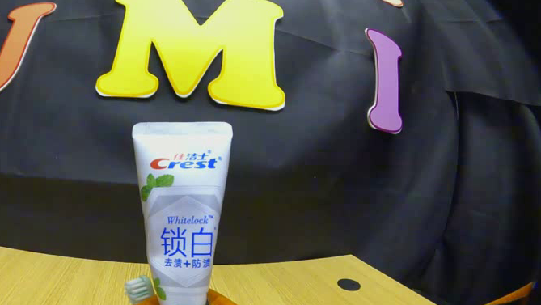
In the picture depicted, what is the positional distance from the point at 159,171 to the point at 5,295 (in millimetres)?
402

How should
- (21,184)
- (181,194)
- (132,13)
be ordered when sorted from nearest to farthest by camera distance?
(181,194) < (21,184) < (132,13)

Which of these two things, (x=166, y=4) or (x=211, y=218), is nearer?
(x=211, y=218)

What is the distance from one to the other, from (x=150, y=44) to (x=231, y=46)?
0.517 ft

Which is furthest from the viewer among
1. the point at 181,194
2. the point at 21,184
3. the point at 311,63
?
the point at 311,63

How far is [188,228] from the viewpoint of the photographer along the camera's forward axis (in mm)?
86

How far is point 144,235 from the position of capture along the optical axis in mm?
425

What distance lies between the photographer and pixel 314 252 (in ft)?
1.945

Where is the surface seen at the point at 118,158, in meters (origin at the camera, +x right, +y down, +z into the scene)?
(-0.264, 0.005, 0.398)

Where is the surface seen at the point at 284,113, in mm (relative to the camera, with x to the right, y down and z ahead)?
(31, -89, 526)

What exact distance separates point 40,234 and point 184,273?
1.570 feet

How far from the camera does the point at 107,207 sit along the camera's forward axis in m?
0.389

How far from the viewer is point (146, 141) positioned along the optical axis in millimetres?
82

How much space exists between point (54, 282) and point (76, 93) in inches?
15.44

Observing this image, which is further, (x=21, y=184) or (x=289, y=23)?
(x=289, y=23)

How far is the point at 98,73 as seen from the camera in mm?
387

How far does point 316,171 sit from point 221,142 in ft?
1.624

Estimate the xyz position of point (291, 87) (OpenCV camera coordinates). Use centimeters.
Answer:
(5.0, -15.2, 52.9)

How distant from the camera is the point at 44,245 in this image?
327 mm

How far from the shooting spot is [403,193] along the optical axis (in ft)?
2.367

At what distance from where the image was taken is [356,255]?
66.2 cm

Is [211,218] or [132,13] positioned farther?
[132,13]

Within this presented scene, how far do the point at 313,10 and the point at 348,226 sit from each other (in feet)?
2.024
